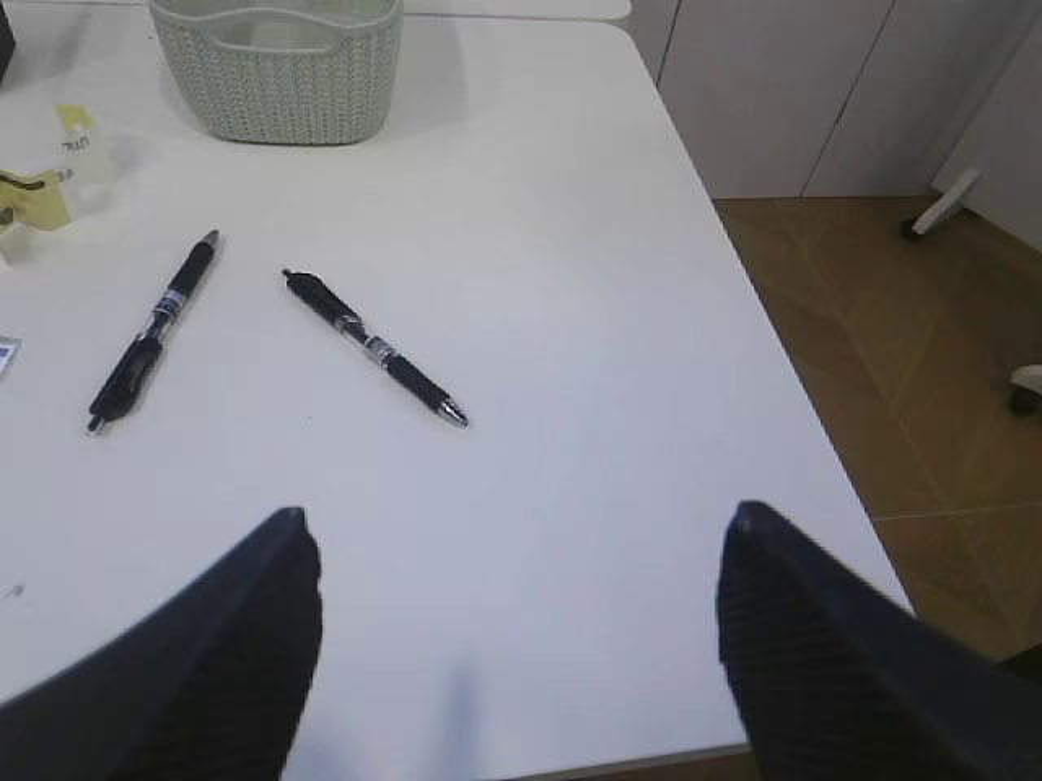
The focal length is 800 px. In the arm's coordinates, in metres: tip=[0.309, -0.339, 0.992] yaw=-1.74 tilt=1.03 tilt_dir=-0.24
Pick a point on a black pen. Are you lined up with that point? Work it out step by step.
Black pen: pixel (305, 285)
Spot straight below the gripper: (433, 764)
Offset right in the image: about -0.082 m
Offset up in the image: about 0.245 m
Image right, in the arm's axes = (cos(yaw), sin(yaw)) = (cos(-1.74), sin(-1.74)) = (-0.168, -0.986)
Image up, in the arm's axes = (-sin(yaw), cos(yaw)) = (0.986, -0.168)
Move = offset right * image right + offset up * image up = -0.082 * (-0.168, -0.986) + 0.245 * (0.986, -0.168) = (0.255, 0.040) m
Target = tip + move = (0.309, -0.339) + (0.255, 0.040) = (0.564, -0.299) m
Length of the move = sqrt(0.255^2 + 0.040^2) = 0.258 m
Lined up (within 0.02 m)? 0.258 >= 0.02, so no
